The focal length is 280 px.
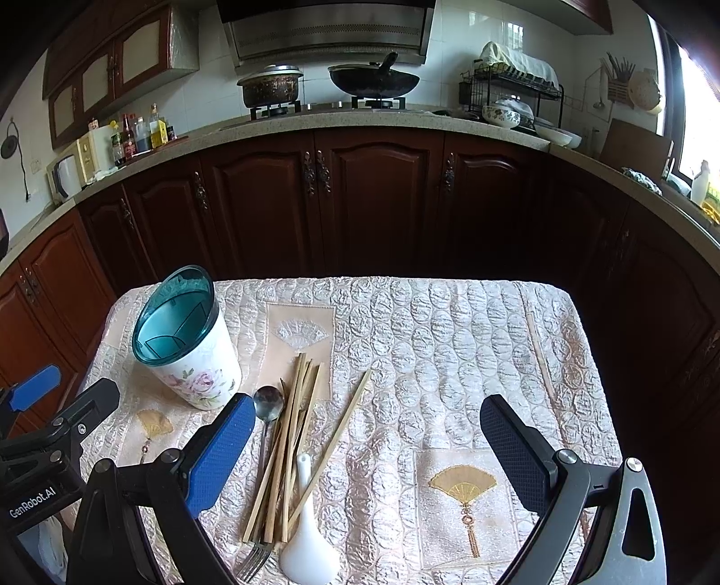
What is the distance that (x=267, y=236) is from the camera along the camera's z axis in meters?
0.923

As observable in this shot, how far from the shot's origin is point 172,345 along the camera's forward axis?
0.276m

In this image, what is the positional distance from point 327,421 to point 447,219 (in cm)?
82.5

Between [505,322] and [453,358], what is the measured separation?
99 millimetres

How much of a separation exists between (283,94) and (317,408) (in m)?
1.019

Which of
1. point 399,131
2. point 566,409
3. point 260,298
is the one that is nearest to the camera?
point 566,409

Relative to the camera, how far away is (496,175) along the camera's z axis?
765 mm

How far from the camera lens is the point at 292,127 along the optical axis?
2.128ft

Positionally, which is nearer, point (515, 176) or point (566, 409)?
point (566, 409)

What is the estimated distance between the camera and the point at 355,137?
69.8cm

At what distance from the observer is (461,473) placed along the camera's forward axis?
245 mm

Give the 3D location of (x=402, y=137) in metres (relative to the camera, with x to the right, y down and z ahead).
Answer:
(0.118, -0.548, 0.697)

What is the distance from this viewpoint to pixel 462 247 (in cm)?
96.8

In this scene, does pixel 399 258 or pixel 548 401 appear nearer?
pixel 548 401

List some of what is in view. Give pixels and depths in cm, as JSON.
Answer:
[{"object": "white ceramic soup spoon", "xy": [308, 544], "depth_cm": 19.4}, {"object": "desk", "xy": [450, 341], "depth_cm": 36.2}]

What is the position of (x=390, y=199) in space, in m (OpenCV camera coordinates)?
(0.092, -0.394, 0.842)

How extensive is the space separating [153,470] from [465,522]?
0.271 meters

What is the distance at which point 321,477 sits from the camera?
24.9 cm
